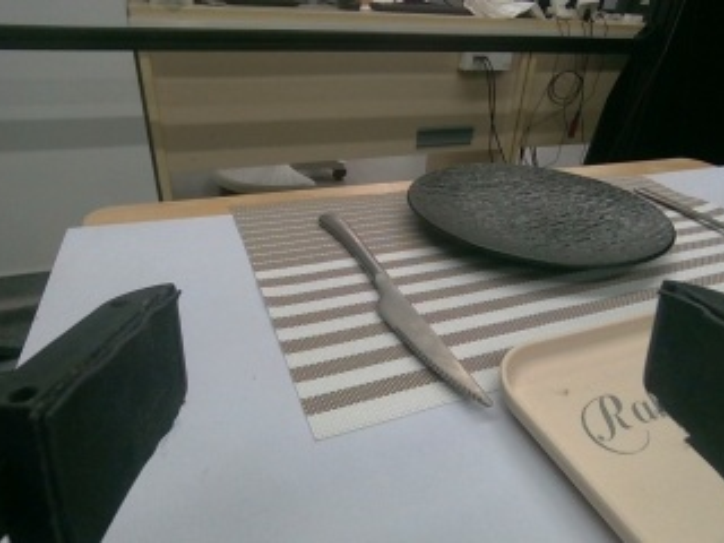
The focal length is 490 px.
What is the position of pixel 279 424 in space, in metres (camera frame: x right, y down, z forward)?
(-0.036, 0.067, 0.216)

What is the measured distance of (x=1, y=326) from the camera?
122.5 cm

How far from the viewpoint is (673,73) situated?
4.307 ft

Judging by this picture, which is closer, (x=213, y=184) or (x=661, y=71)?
(x=661, y=71)

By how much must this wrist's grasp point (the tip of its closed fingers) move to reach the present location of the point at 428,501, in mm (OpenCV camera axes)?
(15, 80, 73)

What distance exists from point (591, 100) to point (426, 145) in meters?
0.64

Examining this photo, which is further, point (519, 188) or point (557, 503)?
point (519, 188)

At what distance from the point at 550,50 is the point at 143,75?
41.03 inches

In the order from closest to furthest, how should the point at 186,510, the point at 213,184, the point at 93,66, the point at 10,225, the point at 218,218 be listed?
the point at 186,510, the point at 218,218, the point at 93,66, the point at 10,225, the point at 213,184

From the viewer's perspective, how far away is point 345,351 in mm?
261

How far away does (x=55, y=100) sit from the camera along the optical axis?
1.16 metres

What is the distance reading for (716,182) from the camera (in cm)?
54.6

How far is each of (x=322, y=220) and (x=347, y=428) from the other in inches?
8.43

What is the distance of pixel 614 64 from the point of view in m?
1.62

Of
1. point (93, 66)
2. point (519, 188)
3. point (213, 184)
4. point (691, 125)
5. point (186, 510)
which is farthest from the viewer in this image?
point (213, 184)

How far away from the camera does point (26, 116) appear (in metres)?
1.15

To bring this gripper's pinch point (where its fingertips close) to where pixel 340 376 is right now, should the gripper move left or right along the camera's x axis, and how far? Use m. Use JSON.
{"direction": "left", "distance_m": 0.021}

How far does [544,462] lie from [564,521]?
26mm

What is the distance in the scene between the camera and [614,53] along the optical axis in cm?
136.7

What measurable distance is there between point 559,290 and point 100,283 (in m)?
0.30

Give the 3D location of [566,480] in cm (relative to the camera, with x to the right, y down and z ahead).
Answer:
(8.3, 8.4, 19.7)

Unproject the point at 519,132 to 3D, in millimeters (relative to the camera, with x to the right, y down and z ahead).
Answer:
(549, -486, 1708)

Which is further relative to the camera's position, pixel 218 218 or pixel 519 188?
pixel 519 188

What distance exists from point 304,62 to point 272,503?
1346 mm

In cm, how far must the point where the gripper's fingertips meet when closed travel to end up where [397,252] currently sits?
25.3

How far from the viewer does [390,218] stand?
1.381 ft

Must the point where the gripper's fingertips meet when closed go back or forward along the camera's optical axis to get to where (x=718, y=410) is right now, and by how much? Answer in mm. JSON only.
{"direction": "back", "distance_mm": 37}
